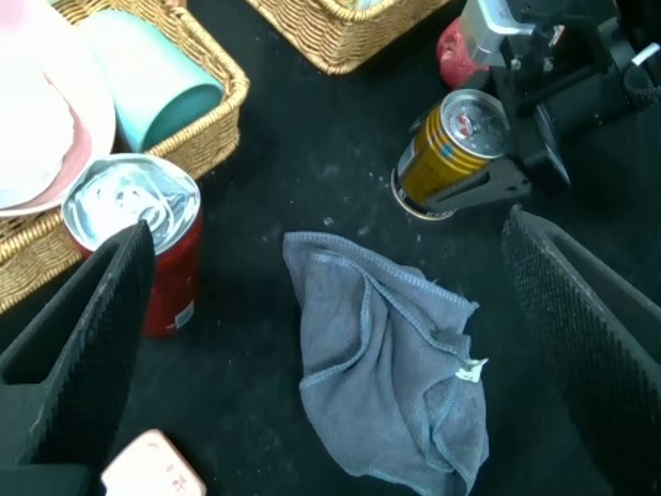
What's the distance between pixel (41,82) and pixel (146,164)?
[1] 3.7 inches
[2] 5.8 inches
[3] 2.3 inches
2
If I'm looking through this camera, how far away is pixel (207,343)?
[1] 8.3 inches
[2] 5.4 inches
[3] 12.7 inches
3
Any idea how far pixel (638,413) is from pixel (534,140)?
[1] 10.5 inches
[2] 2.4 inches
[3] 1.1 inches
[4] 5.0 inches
1
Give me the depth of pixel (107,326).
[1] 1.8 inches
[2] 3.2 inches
2
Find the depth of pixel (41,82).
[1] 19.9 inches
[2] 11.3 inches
2
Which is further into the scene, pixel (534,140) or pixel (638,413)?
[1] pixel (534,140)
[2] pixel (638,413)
1
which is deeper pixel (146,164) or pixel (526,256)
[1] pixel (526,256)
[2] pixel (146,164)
2
